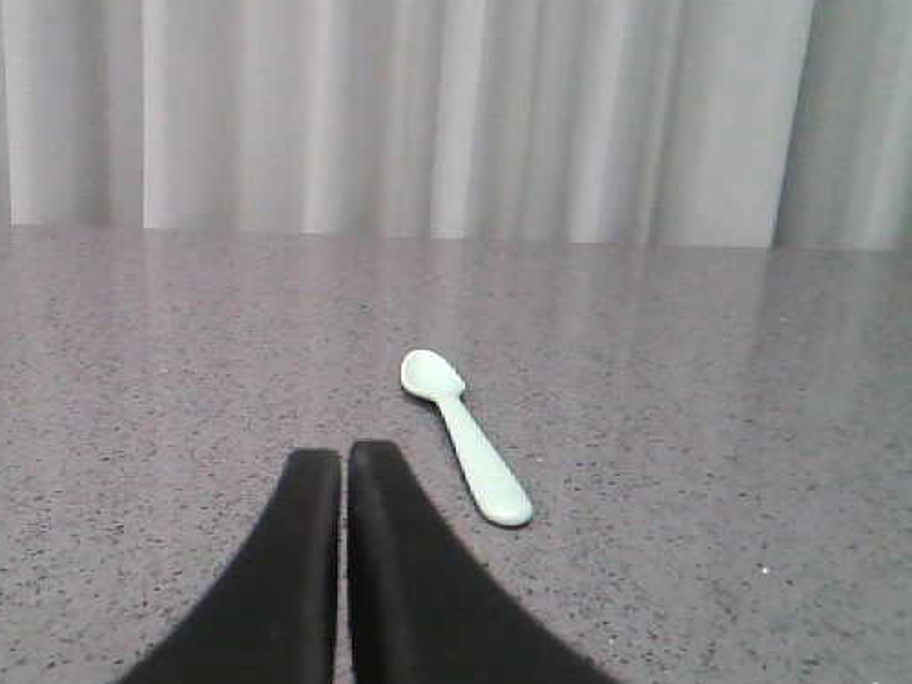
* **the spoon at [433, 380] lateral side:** right
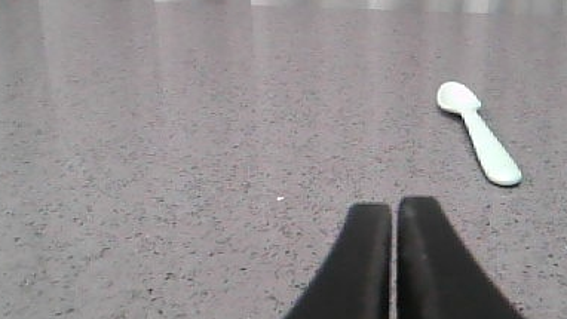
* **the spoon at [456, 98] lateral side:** right
